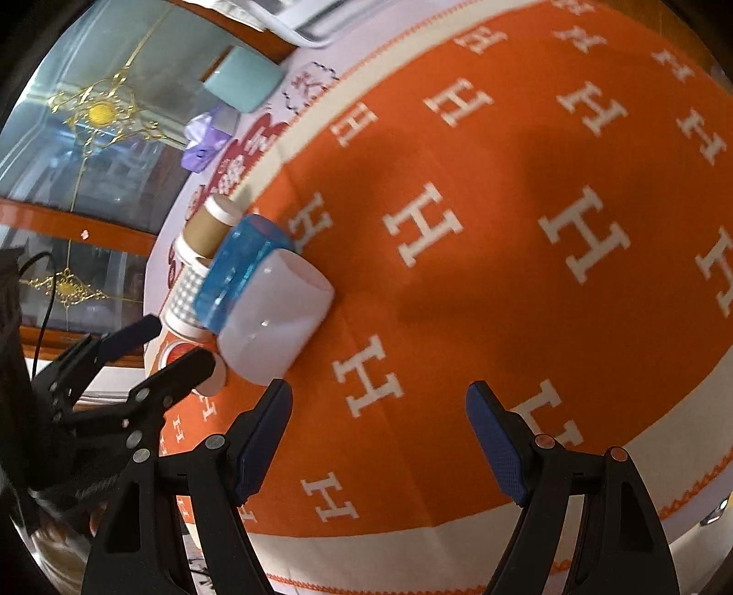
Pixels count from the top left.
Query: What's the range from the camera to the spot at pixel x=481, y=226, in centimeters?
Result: 16.5 centimeters from the camera.
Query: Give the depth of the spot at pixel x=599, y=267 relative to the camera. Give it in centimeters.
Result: 12.3 centimeters or so.
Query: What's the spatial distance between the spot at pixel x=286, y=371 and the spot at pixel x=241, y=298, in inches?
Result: ~2.7 inches
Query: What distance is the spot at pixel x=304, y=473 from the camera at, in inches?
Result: 8.6 inches from the camera.
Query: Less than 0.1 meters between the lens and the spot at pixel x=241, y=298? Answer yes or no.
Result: No
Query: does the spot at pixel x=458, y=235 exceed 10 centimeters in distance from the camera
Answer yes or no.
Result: Yes
